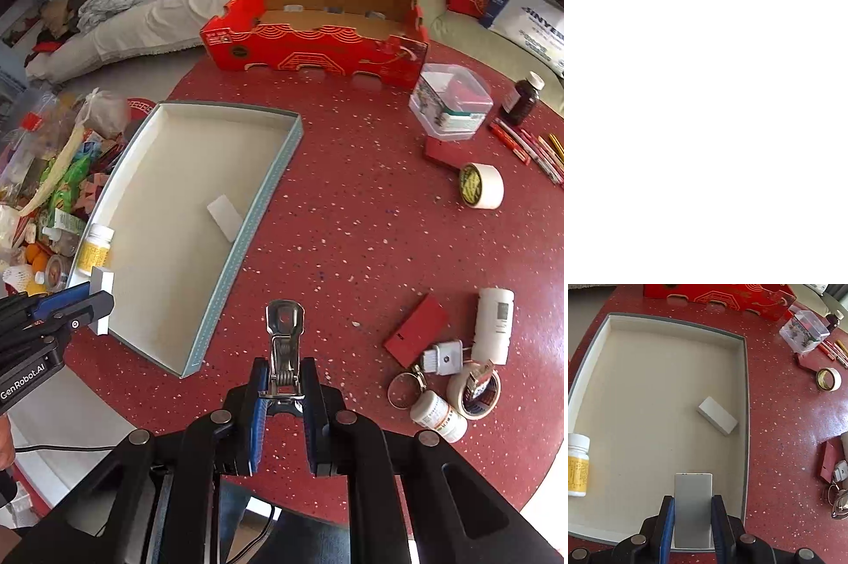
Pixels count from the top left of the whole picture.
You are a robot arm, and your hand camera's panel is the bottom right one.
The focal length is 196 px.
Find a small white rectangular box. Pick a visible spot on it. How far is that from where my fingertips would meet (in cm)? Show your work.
Where the fingertips would meet: at (691, 503), depth ≈ 13.1 cm
Small white rectangular box: at (717, 415), depth ≈ 23.6 cm
Forward = object depth − fingertip depth = 23.6 − 13.1 = 10.5 cm
Right of the fingertips ≈ 3.1 cm
Down from the fingertips ≈ -8.0 cm
Straight-line distance = √(forward² + right² + down²) = √(10.5² + 3.1² + (-8.0)²) = 13.6 cm
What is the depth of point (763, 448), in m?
0.26
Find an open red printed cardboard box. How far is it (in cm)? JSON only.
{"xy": [715, 288], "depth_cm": 25.8}
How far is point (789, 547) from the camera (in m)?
0.24
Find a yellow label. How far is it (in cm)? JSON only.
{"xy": [572, 466], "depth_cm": 16.5}
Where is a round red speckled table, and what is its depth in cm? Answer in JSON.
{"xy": [785, 432], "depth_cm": 27.3}
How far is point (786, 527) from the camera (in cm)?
24.2
